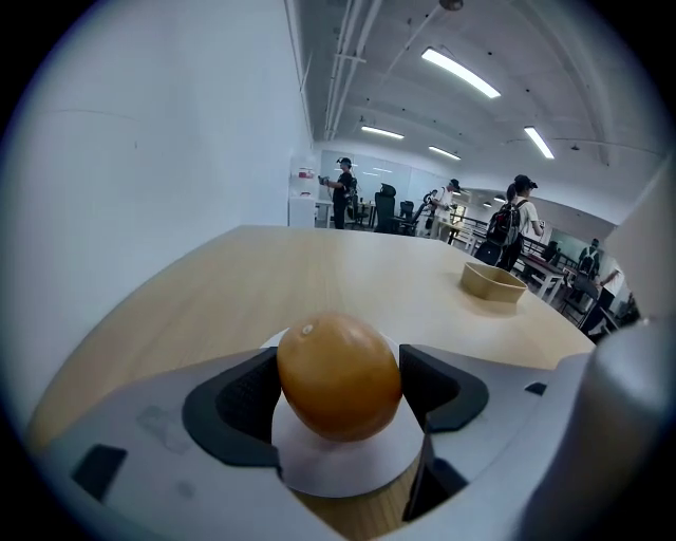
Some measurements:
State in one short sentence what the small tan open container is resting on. The tan container is resting on the light wooden table.
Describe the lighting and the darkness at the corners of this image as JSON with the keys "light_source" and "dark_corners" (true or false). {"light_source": "bright ceiling strip lights", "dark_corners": true}
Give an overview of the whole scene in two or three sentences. A gripper with black finger pads holds a round orange-brown object close to the camera, above a light wooden table. Behind the table is a large white room with ceiling strip lights, office chairs and desks. Several people stand in the background, some wearing caps and backpacks.
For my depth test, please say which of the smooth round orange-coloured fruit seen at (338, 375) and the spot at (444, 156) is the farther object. The spot at (444, 156) is more distant.
